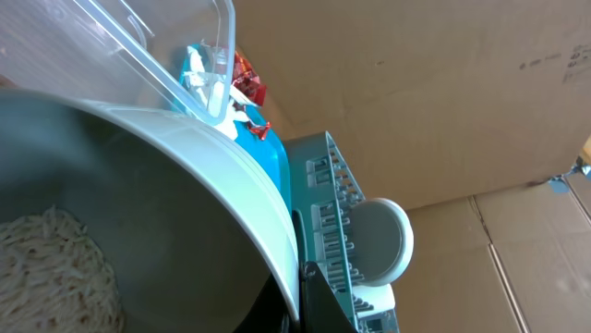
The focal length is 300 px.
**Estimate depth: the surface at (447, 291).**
1.05 m

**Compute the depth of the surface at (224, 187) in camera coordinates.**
0.07 m

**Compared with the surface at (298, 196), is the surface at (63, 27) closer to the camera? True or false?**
True

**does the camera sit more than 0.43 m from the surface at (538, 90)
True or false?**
True

